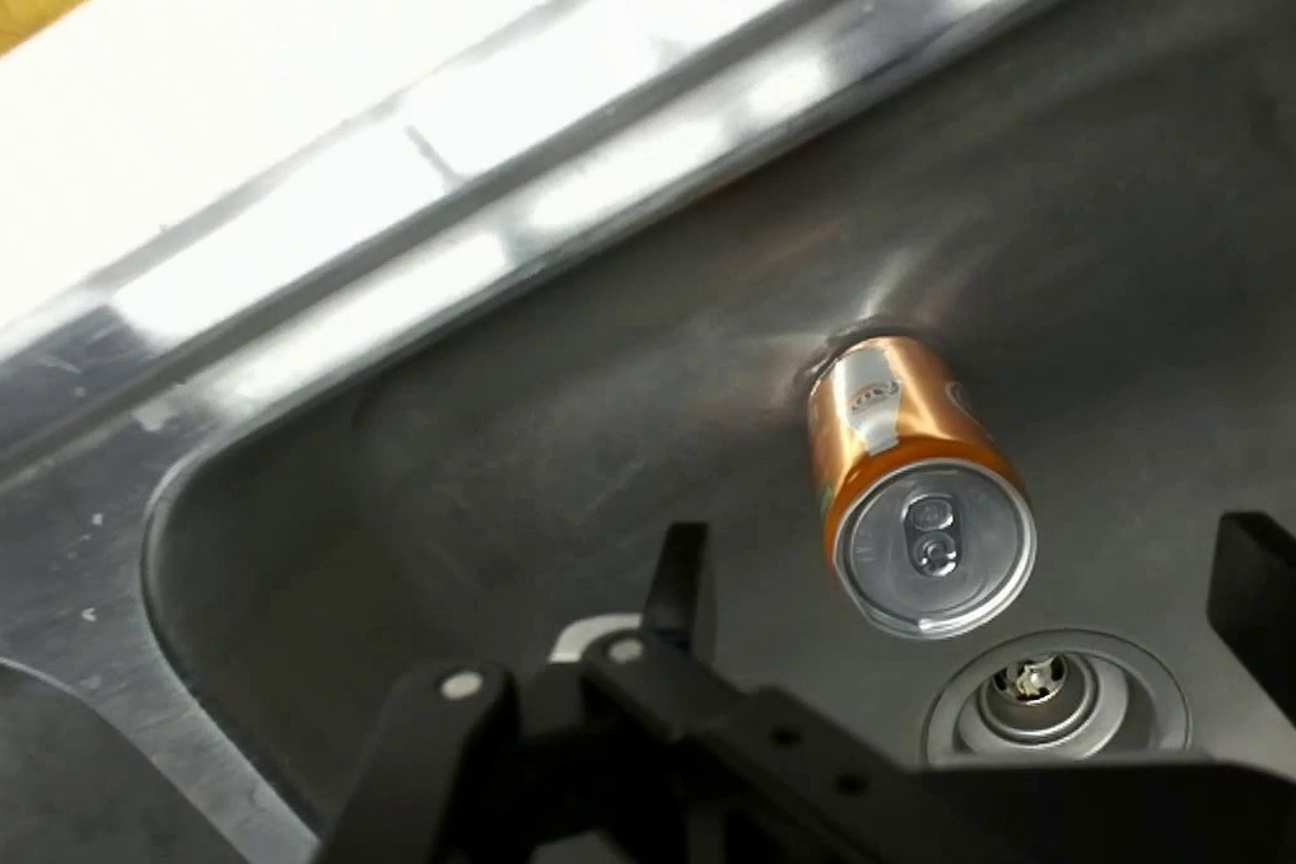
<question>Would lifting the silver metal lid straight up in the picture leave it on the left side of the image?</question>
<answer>no</answer>
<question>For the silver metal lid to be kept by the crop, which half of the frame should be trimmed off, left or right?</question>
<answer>left</answer>
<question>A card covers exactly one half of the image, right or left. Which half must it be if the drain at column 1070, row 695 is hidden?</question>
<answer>right</answer>
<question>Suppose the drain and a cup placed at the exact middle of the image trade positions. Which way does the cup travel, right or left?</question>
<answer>right</answer>
